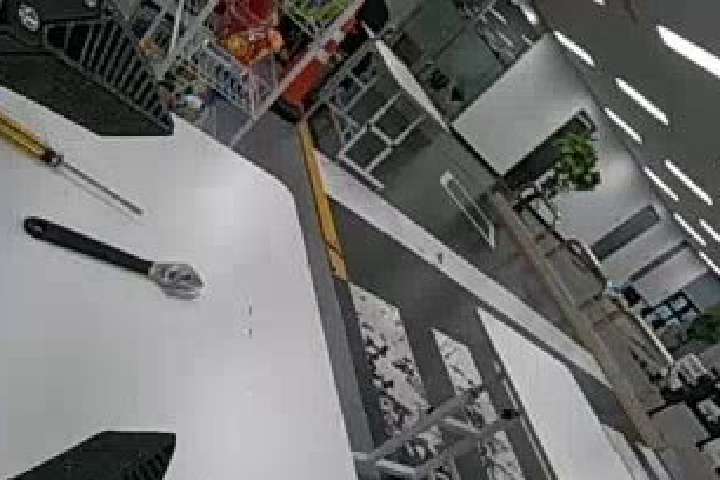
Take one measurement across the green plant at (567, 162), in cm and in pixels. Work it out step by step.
Real size ~ 71.4 cm
Endpoints: (563, 138), (572, 189)
Size in the image = sqrt((572 - 563)**2 + (189 - 138)**2) = 52 px
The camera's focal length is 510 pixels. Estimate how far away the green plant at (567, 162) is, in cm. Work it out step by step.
Depth = focal length * real size / size in the image = 510 * 71.4 / 52 = 700.3 cm
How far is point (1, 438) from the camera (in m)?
0.365
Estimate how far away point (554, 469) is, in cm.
110.9
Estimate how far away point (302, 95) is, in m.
3.614
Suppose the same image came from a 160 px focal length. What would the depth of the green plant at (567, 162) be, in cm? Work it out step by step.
Depth = focal length * real size / size in the image = 160 * 71.4 / 52 = 219.7 cm
